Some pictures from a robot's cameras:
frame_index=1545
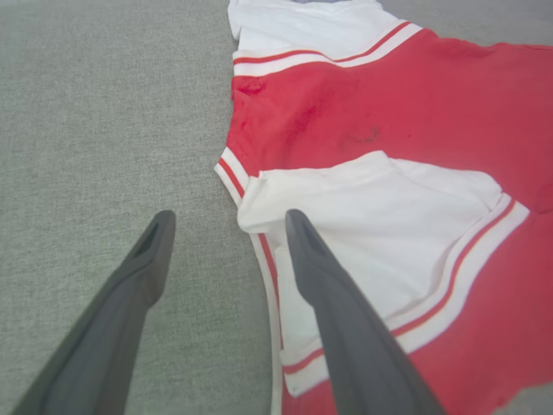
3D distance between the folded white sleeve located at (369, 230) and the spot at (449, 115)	13.5 cm.
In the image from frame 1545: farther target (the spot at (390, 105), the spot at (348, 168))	The spot at (390, 105).
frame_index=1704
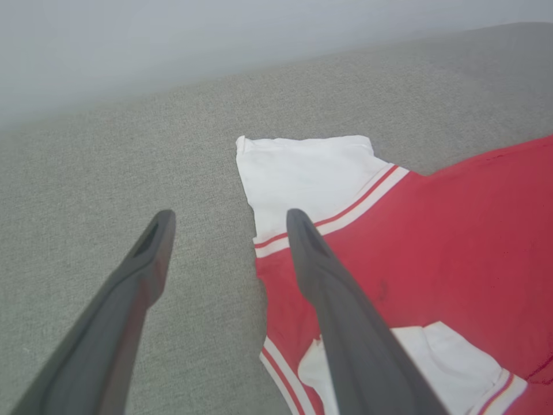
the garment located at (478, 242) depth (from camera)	27.3 cm.
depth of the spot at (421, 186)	29.7 cm.
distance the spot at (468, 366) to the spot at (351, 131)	23.7 cm.
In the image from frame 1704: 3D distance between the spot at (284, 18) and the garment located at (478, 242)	47.4 cm.
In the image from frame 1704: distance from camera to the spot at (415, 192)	29.3 cm.
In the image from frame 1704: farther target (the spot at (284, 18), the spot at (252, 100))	The spot at (284, 18).
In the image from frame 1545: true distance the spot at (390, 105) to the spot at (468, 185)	8.0 cm.
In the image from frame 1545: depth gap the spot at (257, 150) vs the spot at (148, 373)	4.2 cm.
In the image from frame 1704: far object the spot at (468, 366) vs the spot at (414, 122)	The spot at (414, 122).
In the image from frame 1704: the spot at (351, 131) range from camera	32.9 cm.
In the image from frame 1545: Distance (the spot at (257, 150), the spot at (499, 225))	14.7 cm.
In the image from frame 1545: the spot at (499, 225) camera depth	17.5 cm.
